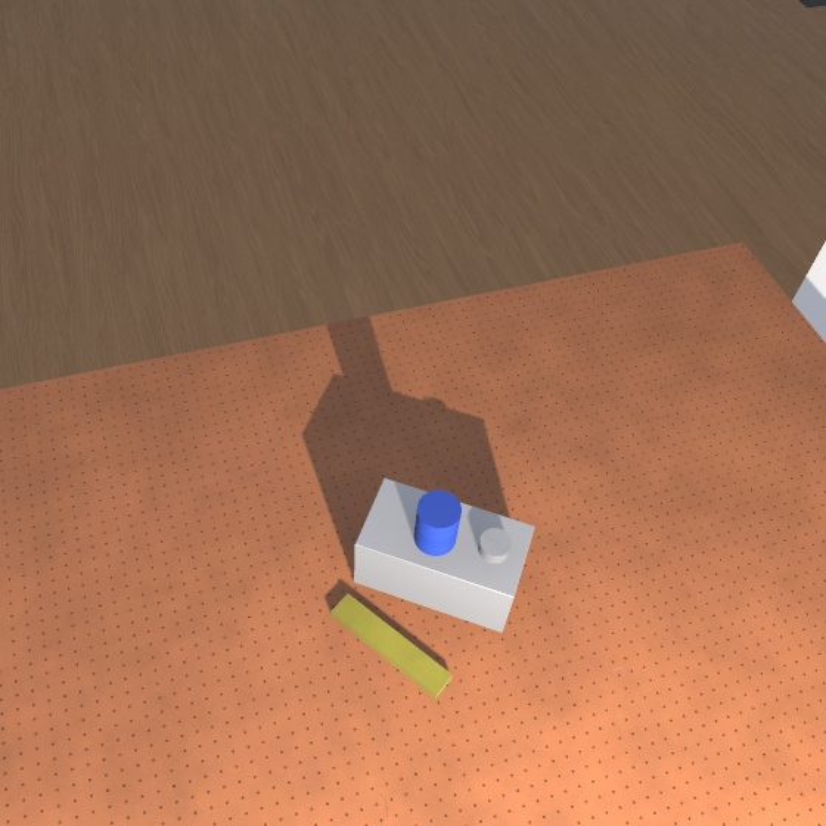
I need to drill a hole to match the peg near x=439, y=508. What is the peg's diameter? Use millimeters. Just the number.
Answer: 27
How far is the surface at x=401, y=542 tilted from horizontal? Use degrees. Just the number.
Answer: 0
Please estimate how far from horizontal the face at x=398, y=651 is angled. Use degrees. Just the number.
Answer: 1
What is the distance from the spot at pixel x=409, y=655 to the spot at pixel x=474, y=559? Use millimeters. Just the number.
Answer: 73
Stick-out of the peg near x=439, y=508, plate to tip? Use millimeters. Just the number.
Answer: 34
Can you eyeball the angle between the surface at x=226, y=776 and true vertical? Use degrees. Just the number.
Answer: 90
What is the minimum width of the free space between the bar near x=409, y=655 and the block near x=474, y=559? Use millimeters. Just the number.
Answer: 12
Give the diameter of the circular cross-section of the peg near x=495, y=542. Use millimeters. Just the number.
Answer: 20
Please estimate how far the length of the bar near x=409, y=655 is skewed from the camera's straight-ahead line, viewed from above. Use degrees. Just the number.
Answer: 56
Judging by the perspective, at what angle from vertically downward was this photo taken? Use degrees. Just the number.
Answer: 38
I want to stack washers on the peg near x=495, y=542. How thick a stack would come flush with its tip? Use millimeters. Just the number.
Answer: 9
